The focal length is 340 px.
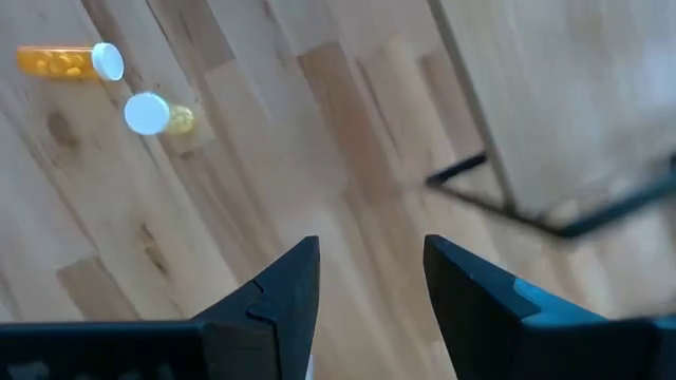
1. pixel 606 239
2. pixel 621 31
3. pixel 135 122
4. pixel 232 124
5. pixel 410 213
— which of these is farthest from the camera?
pixel 606 239

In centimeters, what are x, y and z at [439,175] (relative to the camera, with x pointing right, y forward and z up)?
(8.5, 30.6, 1.3)

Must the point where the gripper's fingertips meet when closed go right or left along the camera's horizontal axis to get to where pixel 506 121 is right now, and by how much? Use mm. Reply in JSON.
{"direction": "right", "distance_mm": 62}

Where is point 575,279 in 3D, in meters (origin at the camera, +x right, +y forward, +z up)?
(0.227, 0.334, -0.088)

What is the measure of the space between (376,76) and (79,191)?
265 millimetres

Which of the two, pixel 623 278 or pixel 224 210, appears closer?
pixel 224 210

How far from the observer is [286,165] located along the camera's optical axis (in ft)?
0.960

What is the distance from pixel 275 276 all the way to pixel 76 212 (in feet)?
0.962

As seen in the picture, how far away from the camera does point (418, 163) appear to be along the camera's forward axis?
0.993 ft

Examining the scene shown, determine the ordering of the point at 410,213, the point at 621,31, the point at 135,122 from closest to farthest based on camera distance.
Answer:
1. the point at 621,31
2. the point at 135,122
3. the point at 410,213

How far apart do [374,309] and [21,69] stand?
13.78 inches

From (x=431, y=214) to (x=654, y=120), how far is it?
174 mm

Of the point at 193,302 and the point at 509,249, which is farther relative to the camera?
the point at 509,249

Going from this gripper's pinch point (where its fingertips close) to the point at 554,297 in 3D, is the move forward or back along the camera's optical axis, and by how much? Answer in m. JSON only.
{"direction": "back", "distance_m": 0.042}

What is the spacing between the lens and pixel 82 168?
0.913 feet

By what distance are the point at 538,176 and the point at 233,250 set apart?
0.791ft

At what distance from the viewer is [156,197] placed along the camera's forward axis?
28.7cm

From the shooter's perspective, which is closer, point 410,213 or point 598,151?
point 598,151

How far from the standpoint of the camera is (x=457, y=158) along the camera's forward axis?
306mm

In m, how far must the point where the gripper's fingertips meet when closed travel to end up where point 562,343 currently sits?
0.063

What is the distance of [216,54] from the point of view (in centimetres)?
27.6

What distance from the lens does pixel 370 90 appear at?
11.43 inches

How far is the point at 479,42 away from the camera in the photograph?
0.485 ft

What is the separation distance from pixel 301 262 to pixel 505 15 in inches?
5.46

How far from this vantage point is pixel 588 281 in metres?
0.335

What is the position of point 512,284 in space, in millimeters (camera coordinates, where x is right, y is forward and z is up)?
(35, 72, -20)

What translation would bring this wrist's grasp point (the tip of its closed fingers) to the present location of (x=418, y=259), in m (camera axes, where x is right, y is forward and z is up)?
(0.058, 0.206, -0.045)
